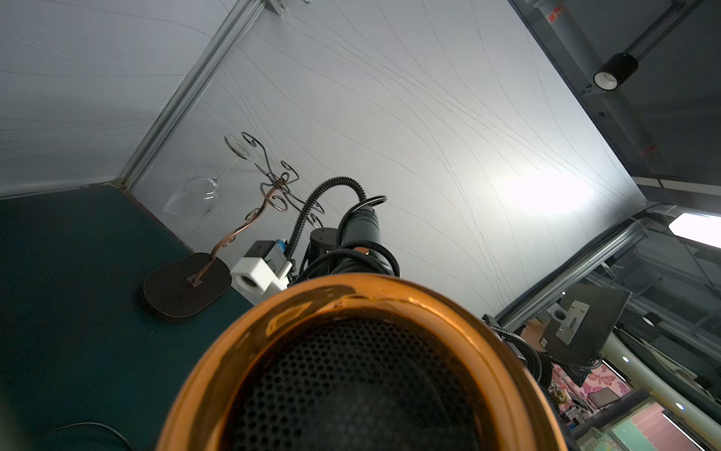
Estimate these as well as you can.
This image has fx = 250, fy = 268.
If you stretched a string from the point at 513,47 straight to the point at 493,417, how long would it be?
Approx. 753 mm.

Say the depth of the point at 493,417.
Approx. 56 mm.

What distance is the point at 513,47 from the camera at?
Approx. 589 mm.

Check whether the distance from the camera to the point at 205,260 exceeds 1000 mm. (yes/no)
No.

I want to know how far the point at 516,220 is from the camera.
Approx. 686 mm.

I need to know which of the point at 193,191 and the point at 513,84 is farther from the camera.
The point at 513,84.

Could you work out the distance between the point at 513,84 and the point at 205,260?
Approx. 859 mm.

